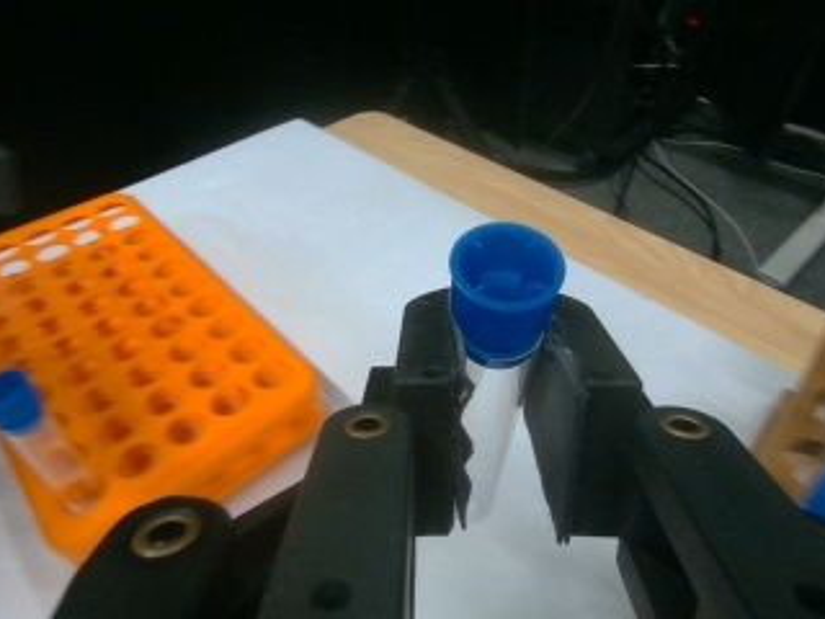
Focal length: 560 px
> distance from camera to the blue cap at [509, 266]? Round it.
Close to 8 centimeters.
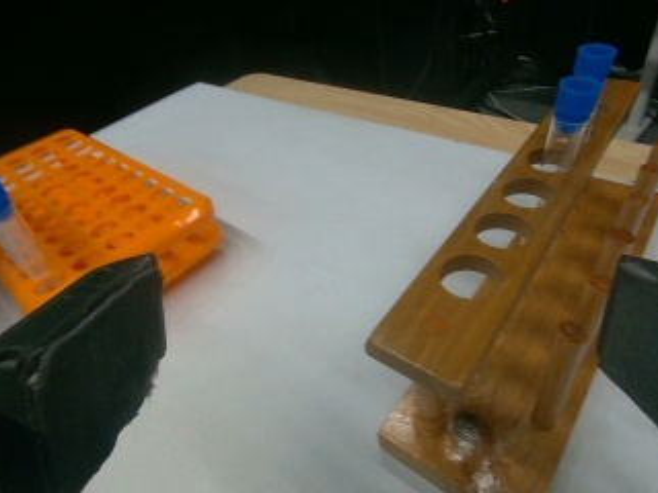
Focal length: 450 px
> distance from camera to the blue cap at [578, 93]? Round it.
Close to 18 centimeters.
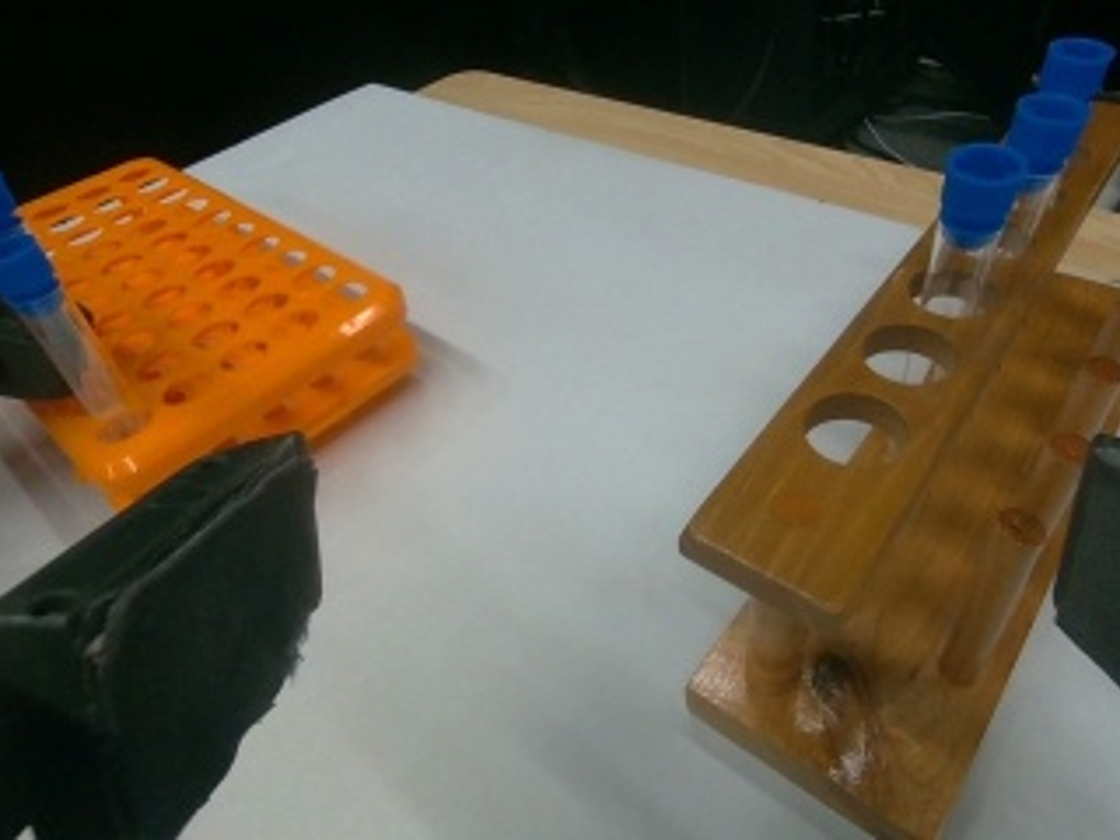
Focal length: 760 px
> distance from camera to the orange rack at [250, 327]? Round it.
Close to 29 centimeters.
